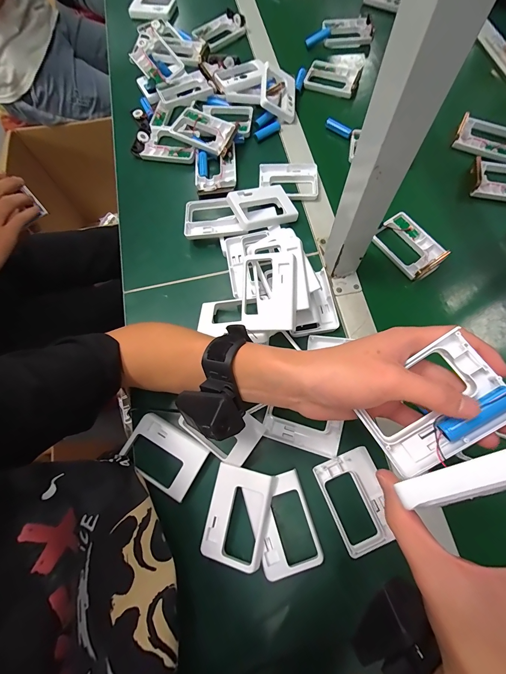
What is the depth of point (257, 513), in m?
0.315
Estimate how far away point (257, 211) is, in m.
0.440
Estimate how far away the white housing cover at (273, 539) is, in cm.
32.4
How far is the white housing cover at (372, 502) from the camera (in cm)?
33.5
